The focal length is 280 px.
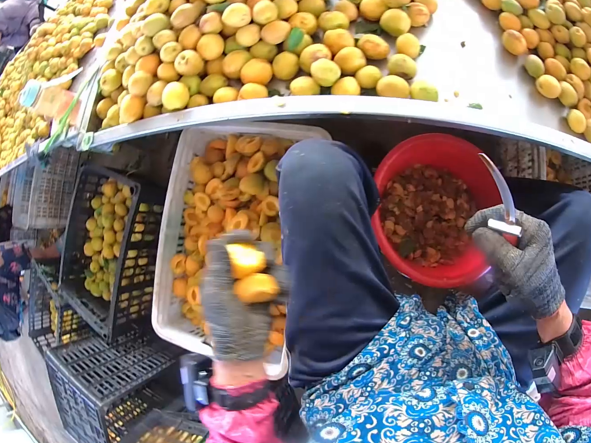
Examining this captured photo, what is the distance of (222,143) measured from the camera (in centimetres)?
63.2

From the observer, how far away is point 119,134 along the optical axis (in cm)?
42.7

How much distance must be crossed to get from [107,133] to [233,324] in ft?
1.520

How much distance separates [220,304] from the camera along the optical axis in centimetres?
24.2

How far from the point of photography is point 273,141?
57.0 cm

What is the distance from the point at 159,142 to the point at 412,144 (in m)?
0.833

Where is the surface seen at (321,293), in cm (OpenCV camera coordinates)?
(3.1, 8.7, 32.8)

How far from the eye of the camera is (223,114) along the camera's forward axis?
0.374m

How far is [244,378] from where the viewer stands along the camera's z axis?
25.8cm

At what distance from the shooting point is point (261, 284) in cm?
27.3

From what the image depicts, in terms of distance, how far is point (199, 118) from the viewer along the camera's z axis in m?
0.383

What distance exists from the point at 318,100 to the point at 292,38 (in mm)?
124

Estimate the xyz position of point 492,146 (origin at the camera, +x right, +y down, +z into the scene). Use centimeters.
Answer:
(59.5, -24.1, 66.8)

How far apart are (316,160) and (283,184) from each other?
50mm

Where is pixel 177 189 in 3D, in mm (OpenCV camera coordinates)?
(-273, -77, 603)

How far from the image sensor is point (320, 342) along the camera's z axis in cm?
34.6

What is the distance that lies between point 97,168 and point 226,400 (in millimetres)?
745

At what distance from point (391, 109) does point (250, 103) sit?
0.194 meters
